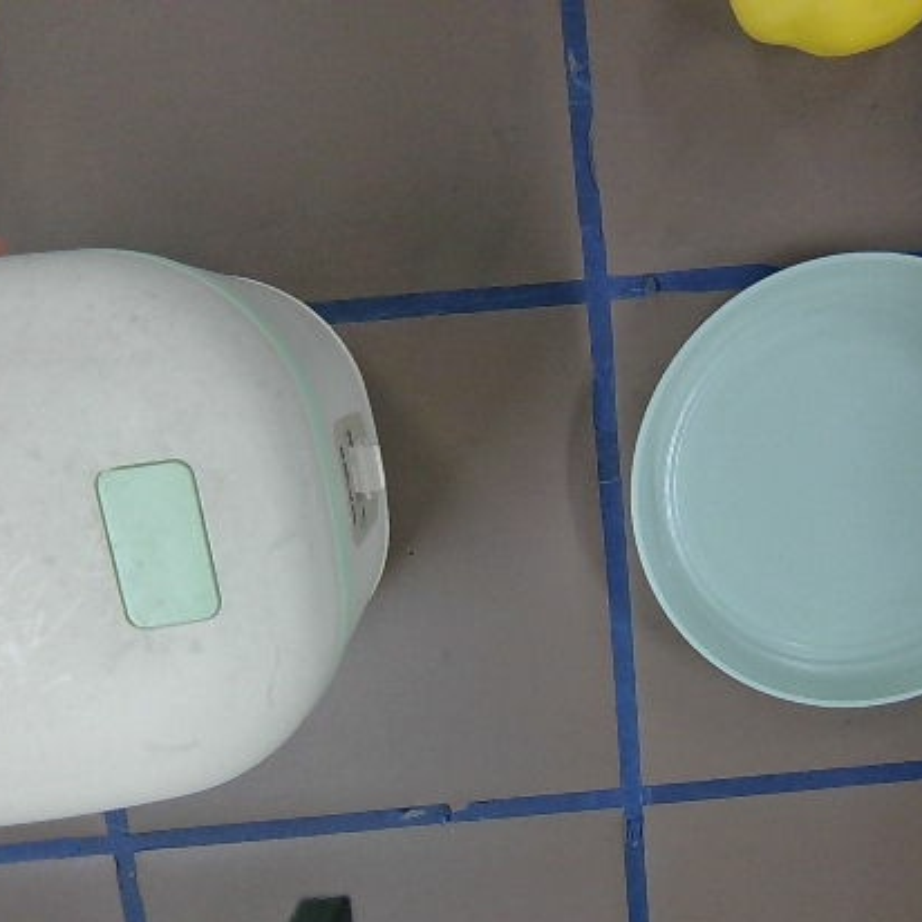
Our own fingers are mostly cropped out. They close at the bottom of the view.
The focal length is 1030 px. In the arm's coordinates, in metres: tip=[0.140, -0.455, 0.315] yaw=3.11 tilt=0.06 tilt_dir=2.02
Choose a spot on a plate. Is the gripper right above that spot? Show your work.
Plate: at (858, 468)
Spot straight below the gripper: (595, 561)
Error right in the picture ~ 0.119 m
Error up in the picture ~ 0.042 m
Picture right, in the arm's axes = (cos(yaw), sin(yaw)) = (cos(3.11), sin(3.11)) = (-1.000, 0.032)
Picture up, in the arm's axes = (-sin(yaw), cos(yaw)) = (-0.032, -1.000)
Move = error right * picture right + error up * picture up = 0.119 * (-1.000, 0.032) + 0.042 * (-0.032, -1.000) = (-0.120, -0.038) m
Target = tip + move = (0.140, -0.455) + (-0.120, -0.038) = (0.020, -0.493) m
Distance to move = sqrt((-0.120)**2 + (-0.038)**2) = 0.126 m
Lined up (within 0.02 m)? 0.126 >= 0.02, so no
